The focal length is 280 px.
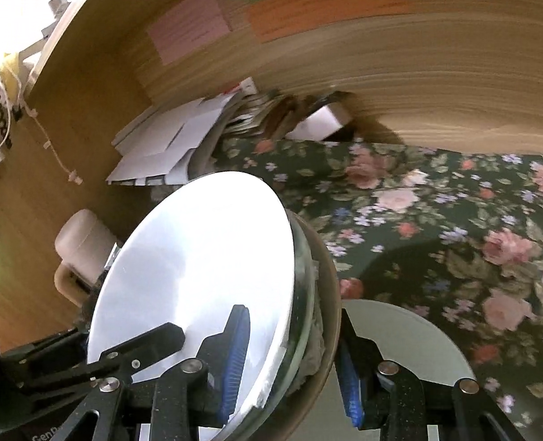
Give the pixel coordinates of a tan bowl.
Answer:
(329, 304)

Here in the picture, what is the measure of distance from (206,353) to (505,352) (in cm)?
20.9

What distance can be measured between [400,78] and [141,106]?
1.452ft

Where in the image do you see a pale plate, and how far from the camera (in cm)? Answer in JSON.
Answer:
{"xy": [406, 353], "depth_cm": 15.7}

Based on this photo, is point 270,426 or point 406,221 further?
point 406,221

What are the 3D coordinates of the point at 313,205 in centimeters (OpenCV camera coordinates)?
(5.2, -1.9, 34.6)

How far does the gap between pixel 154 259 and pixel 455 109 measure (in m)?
0.38

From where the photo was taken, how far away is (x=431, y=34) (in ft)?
0.75

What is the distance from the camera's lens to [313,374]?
79mm

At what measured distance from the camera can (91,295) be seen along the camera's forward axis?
0.31 metres

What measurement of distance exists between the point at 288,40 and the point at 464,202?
0.30m

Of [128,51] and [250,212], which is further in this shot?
[128,51]

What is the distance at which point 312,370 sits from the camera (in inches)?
3.08

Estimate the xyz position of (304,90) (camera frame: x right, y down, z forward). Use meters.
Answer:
(0.045, -0.189, 0.365)

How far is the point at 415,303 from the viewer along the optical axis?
203mm

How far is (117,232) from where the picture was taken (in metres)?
0.41

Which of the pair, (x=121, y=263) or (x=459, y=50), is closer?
(x=121, y=263)

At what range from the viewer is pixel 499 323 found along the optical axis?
0.15 meters

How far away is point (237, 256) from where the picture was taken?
15.4 cm
